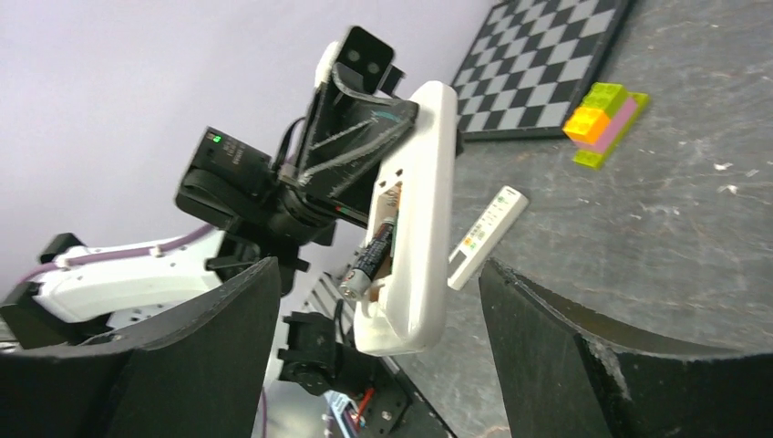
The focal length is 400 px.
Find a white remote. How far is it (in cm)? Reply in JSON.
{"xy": [508, 204], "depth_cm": 49.3}
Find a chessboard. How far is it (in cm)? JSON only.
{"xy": [538, 52], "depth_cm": 59.0}
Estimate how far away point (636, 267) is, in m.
0.356
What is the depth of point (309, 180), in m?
0.220
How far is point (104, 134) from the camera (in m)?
0.617
